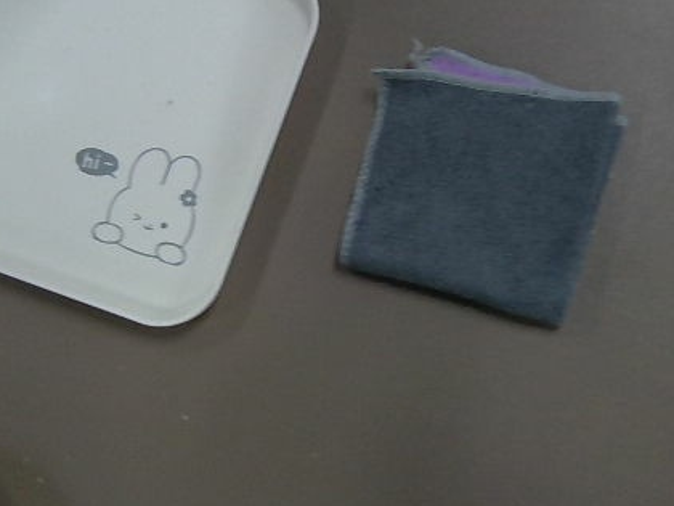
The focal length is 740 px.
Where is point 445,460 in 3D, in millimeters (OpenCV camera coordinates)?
(55, 105, 379)

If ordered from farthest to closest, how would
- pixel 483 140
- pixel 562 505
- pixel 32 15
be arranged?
pixel 32 15
pixel 483 140
pixel 562 505

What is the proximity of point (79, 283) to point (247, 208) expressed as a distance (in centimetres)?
10.8

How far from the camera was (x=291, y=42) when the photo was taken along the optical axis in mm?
437

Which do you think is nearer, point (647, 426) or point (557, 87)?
point (647, 426)

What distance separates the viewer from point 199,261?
1.370ft

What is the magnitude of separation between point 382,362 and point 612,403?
11.6cm

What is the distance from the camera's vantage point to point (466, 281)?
385 mm

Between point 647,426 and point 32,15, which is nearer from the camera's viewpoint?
point 647,426

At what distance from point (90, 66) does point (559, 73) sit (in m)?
0.278

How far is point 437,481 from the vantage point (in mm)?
377

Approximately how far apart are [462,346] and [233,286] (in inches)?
5.10

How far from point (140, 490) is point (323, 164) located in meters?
0.205

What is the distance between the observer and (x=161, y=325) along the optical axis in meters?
0.404

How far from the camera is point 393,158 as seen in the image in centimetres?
40.5

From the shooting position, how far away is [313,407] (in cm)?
39.4

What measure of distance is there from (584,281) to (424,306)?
0.083 m

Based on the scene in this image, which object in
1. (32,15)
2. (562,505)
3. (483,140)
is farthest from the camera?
(32,15)

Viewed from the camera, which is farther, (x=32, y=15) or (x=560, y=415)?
(x=32, y=15)

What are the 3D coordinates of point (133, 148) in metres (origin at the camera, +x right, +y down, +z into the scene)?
(-0.121, -0.062, 0.438)

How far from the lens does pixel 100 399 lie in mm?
412

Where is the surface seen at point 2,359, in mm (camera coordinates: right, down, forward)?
(-194, 61, 425)

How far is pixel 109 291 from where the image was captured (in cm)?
42.1
